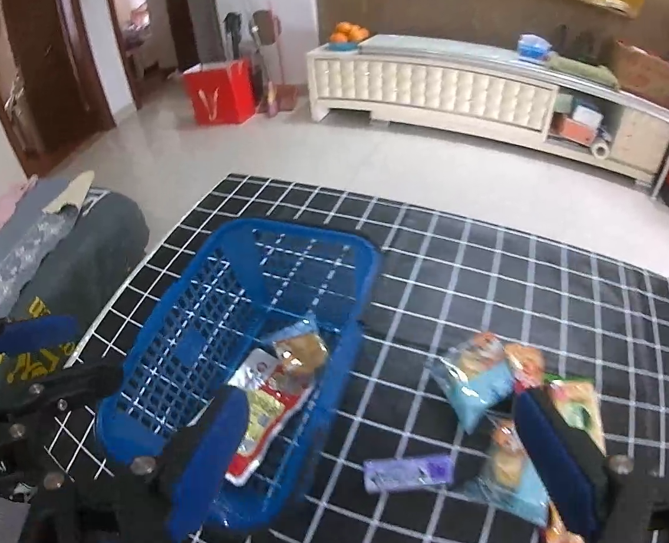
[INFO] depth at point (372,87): 1465 mm.
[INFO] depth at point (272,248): 485 mm.
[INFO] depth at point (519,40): 1260 mm.
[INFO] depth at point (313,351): 353 mm.
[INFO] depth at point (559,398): 290 mm.
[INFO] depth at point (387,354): 369 mm.
